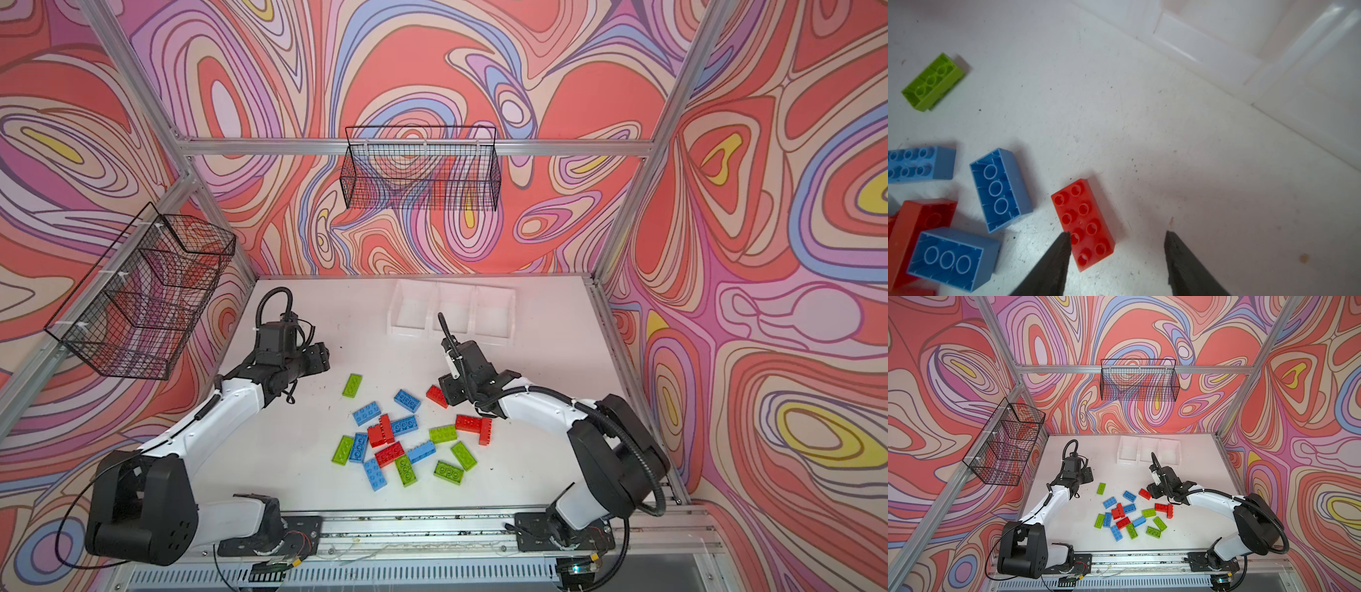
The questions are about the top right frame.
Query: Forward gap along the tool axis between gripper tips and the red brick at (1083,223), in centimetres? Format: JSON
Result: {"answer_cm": 4}
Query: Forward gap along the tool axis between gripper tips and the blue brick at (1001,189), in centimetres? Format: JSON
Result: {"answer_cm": 7}
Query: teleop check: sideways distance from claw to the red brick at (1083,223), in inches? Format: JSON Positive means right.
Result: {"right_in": -1}
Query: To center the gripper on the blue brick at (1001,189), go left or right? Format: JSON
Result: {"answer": "left"}
